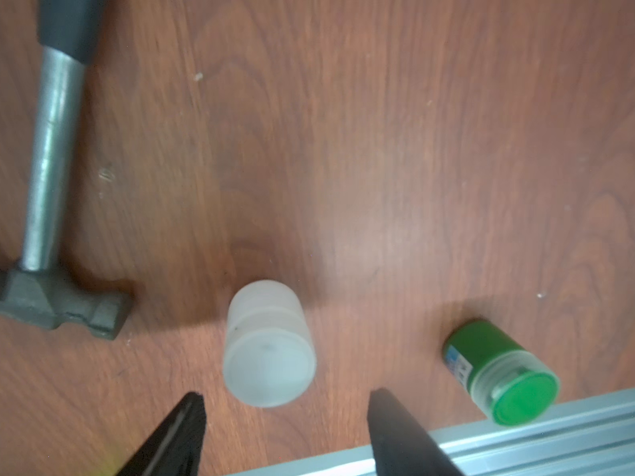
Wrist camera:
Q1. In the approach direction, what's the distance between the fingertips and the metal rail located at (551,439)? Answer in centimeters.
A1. The forward distance from the fingertips along the tool axis to the metal rail located at (551,439) is 5 centimeters.

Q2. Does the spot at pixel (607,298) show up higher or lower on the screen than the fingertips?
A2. In the shot, the spot at pixel (607,298) appears higher than the fingertips.

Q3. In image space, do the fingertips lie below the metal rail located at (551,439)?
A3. No.

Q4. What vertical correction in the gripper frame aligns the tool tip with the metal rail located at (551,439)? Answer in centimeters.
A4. The up/down move of the end effector in its own frame that lines it up with the metal rail located at (551,439) is 11 centimeters down.

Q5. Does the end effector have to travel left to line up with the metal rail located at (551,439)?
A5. no

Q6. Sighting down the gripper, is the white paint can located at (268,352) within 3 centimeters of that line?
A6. yes

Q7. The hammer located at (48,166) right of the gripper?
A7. no

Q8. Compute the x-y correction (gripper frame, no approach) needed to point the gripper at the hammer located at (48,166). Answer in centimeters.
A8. In the gripper frame, pointing the fingers straight at the hammer located at (48,166) calls for a shift of 7 centimeters left and 7 centimeters up.

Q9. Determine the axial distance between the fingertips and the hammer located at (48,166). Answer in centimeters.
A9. Ignoring sideways offset, the hammer located at (48,166) is ahead of the fingertips along the approach axis by 2 centimeters.

